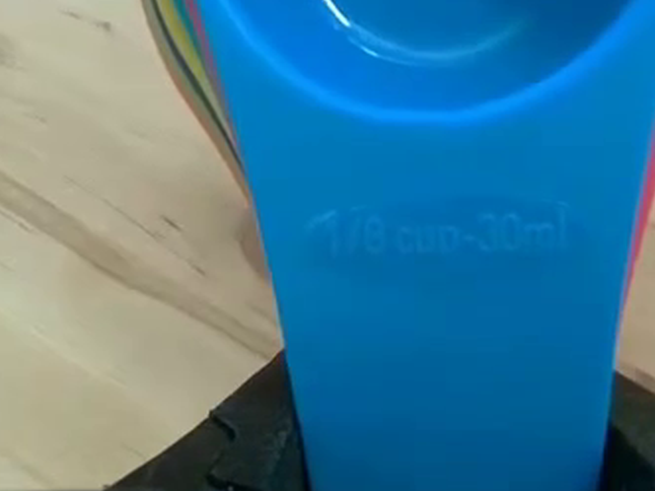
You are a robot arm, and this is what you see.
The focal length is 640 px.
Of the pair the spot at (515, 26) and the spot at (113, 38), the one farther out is the spot at (113, 38).
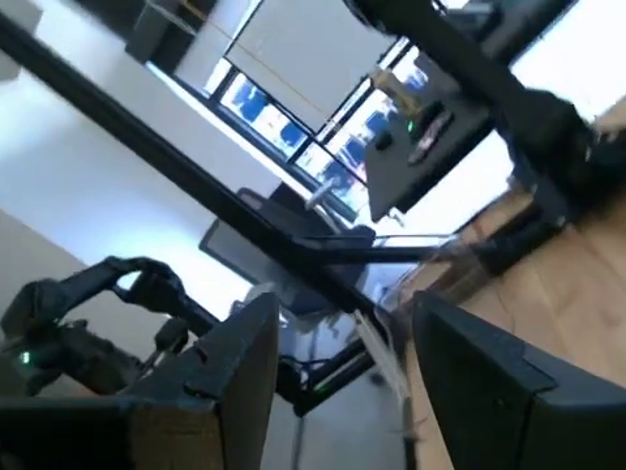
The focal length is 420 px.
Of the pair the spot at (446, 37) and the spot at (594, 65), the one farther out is the spot at (594, 65).
